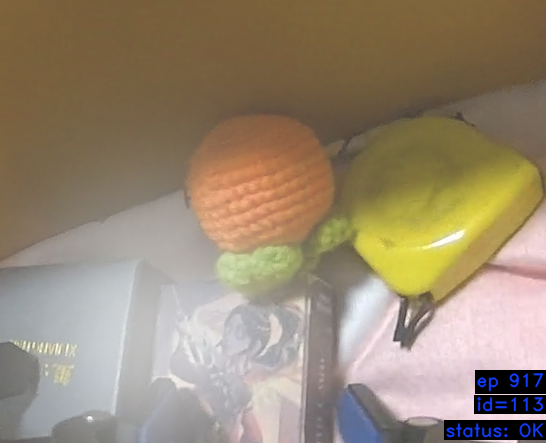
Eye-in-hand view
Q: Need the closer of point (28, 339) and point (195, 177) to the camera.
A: Point (195, 177)
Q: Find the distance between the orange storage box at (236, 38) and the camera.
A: 5 in
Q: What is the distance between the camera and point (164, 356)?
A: 6 in
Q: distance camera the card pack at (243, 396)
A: 6 in
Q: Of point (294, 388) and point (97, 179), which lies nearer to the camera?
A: Point (294, 388)
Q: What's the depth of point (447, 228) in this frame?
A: 5 in
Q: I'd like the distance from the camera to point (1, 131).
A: 6 in
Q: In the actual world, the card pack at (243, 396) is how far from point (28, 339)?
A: 3 in
